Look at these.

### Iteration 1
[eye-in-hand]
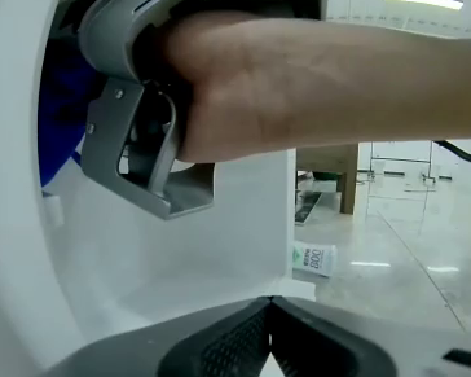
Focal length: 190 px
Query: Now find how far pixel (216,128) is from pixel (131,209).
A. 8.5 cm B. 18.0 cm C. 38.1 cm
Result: B
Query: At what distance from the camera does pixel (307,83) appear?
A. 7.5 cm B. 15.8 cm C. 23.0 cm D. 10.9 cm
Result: A

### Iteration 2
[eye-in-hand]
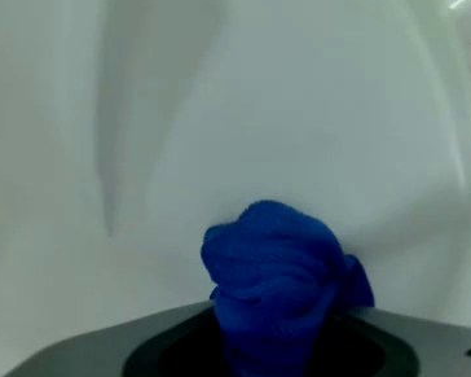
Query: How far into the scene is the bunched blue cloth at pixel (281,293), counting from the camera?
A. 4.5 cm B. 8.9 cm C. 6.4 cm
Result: C
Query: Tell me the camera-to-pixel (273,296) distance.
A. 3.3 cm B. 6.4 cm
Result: B
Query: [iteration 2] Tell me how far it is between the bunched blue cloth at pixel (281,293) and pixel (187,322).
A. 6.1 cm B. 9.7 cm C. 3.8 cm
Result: C
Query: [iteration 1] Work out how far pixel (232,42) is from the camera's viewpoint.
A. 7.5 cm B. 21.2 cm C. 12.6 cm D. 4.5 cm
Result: A
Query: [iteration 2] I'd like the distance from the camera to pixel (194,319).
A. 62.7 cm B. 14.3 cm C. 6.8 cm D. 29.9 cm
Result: C
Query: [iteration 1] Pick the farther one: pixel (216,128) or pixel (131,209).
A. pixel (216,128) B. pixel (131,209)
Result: B
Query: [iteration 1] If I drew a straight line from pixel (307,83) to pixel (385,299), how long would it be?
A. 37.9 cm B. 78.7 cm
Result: A
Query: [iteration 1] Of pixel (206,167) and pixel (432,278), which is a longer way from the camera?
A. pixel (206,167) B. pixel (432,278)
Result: B
